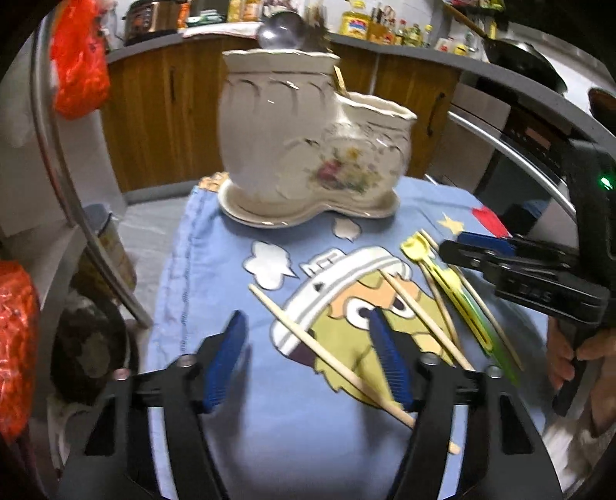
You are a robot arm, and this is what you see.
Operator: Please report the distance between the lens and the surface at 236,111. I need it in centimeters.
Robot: 12.9 cm.
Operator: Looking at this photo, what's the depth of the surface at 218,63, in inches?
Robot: 24.7 in.
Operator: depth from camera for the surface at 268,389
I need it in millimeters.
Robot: 122 mm.
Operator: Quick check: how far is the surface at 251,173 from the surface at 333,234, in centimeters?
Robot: 9.7 cm.
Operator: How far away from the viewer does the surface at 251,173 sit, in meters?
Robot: 0.161 m.
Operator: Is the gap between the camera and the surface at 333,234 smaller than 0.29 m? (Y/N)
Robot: Y.
